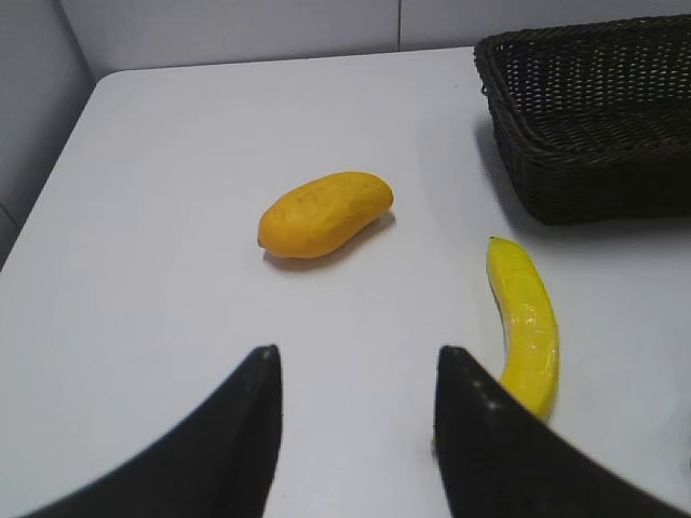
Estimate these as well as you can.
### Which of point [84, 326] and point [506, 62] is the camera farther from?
That's point [506, 62].

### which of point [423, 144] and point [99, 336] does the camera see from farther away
It would be point [423, 144].

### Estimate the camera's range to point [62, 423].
Roughly 13.5 inches.

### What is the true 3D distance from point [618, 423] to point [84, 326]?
It comes to 14.6 inches.

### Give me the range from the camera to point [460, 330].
I'd estimate 15.1 inches.

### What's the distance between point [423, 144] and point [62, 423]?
About 15.4 inches, straight-line.

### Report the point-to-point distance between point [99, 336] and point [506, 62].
I get 17.7 inches.

